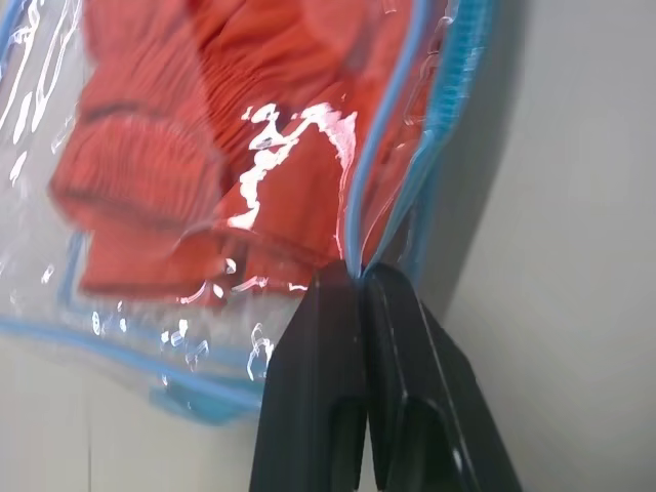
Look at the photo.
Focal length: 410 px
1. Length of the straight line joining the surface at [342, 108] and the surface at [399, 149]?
Estimated: 2.5 centimeters.
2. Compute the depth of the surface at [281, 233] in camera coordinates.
It's about 10.8 centimeters away.
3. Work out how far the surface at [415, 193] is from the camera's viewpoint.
9.1 centimeters from the camera.
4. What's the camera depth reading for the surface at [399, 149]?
Close to 9.0 centimeters.
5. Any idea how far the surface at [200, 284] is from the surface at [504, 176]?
9.4 centimeters or so.
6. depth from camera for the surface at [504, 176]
It's 10.1 centimeters away.
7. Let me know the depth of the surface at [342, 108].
That's 10.6 centimeters.
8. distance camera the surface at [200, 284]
Estimated at 12.8 centimeters.
